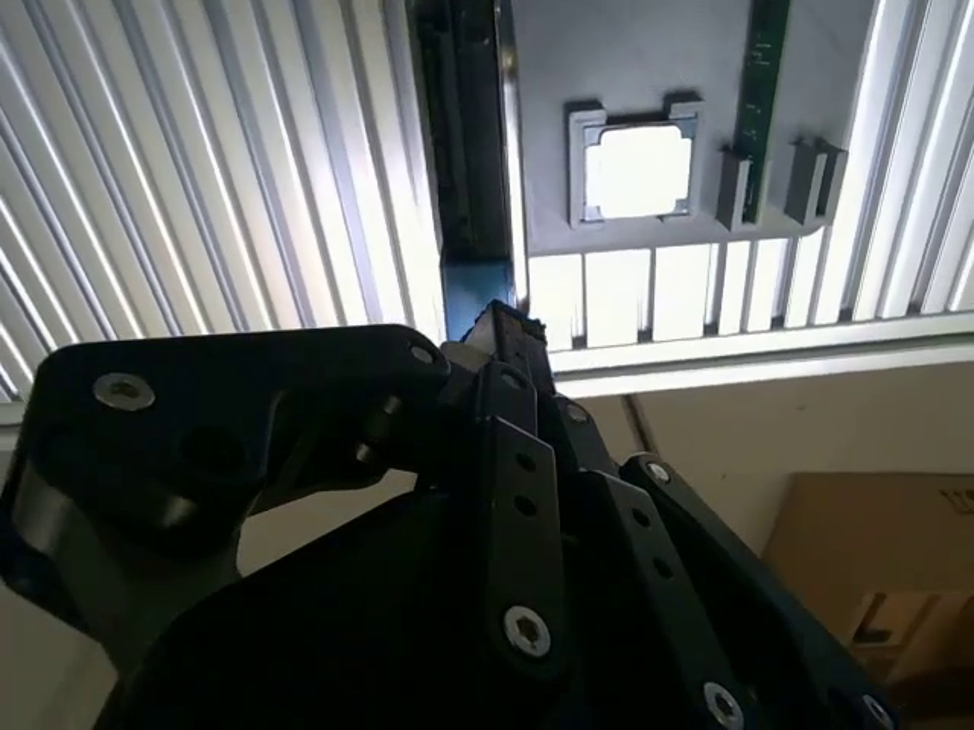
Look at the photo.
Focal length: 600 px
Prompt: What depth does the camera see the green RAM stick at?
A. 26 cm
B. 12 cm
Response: A

